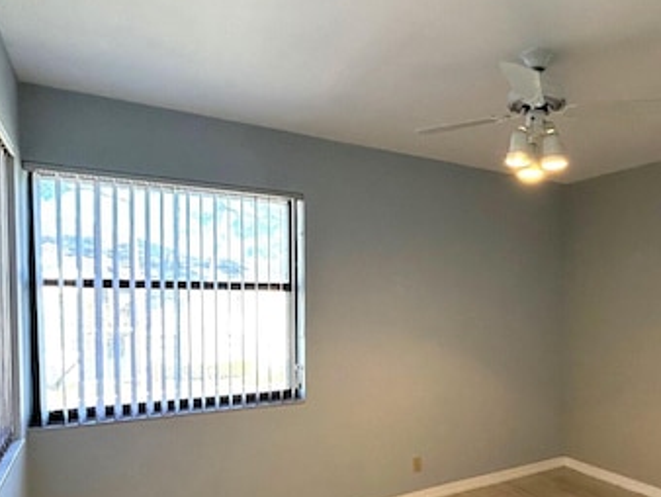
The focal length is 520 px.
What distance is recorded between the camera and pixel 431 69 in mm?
2563

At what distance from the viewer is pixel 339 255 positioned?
12.1 ft

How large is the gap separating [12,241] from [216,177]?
3.51 ft

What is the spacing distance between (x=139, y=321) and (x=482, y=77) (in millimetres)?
2297

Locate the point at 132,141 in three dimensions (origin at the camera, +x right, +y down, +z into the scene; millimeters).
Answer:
(-1042, -555, 3307)

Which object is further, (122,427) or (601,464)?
(601,464)

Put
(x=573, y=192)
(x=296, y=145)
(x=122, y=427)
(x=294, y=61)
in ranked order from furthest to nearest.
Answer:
1. (x=573, y=192)
2. (x=296, y=145)
3. (x=122, y=427)
4. (x=294, y=61)

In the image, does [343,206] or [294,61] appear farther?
[343,206]

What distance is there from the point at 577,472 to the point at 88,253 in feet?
13.3

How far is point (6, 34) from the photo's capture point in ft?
8.62

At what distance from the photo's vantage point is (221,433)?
3.29m

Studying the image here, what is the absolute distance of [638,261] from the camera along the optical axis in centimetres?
376

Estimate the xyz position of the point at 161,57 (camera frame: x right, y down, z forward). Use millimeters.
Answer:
(-717, -839, 2734)

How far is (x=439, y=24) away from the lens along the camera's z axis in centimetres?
217

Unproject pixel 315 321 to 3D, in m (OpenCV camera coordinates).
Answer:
(-0.07, 0.52, 3.58)

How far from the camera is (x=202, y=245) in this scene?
3394 millimetres

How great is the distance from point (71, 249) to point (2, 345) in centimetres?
71

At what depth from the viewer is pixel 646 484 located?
3451 mm

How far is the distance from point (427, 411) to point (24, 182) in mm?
2837

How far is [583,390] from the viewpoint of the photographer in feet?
13.6

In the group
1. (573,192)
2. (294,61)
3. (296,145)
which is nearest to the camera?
(294,61)

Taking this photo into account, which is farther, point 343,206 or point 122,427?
point 343,206

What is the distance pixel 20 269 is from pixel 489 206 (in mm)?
3147
